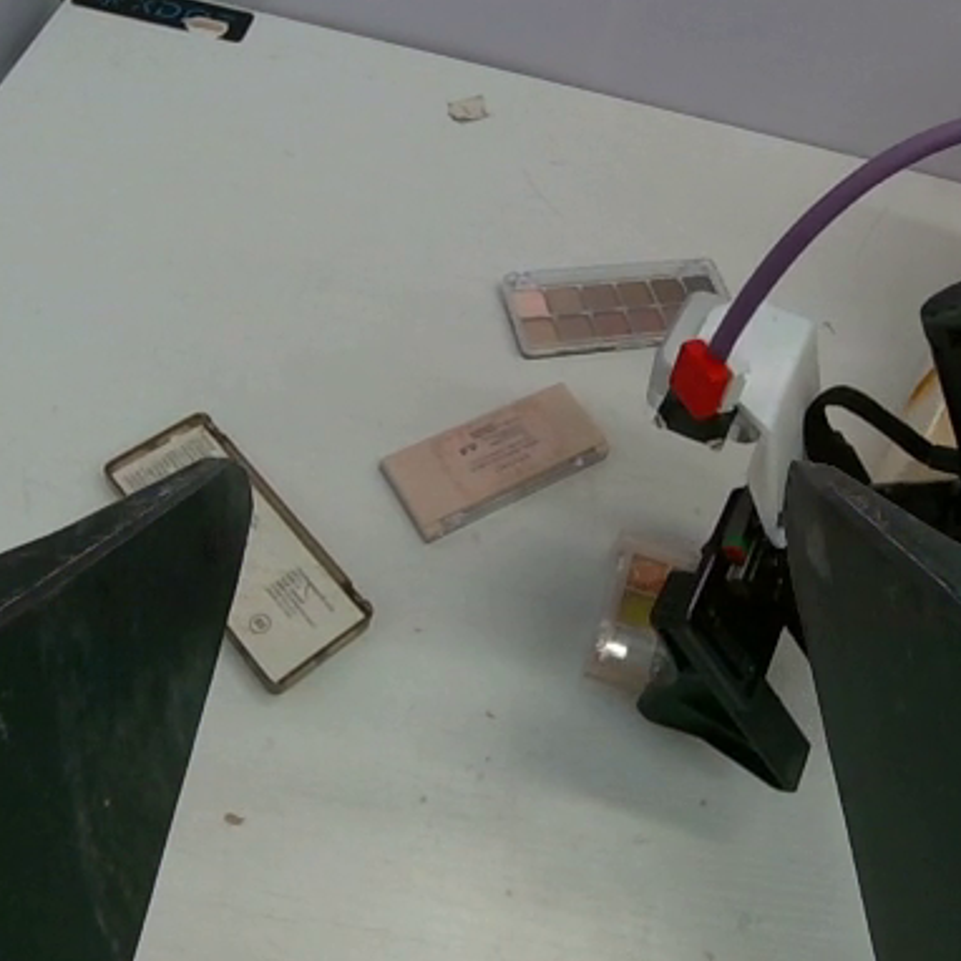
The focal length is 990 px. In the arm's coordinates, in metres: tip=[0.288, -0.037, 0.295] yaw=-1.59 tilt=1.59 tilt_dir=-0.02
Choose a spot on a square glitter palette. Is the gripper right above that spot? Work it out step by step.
Square glitter palette: pixel (602, 308)
Where the gripper would land: (361, 901)
Offset right in the picture ≈ 0.095 m
Offset up in the picture ≈ 0.303 m
Picture right, in the arm's axes = (cos(yaw), sin(yaw)) = (cos(-1.59), sin(-1.59)) = (-0.019, -1.000)
Picture up, in the arm's axes = (-sin(yaw), cos(yaw)) = (1.000, -0.019)
Move = offset right × picture right + offset up × picture up = 0.095 × (-0.019, -1.000) + 0.303 × (1.000, -0.019) = (0.301, -0.101) m
Target = tip + move = (0.288, -0.037) + (0.301, -0.101) = (0.589, -0.138) m
Distance to move = √(0.301² + (-0.101)²) = 0.317 m
Lined up (within 0.02 m)? 0.317 ≥ 0.02, so no
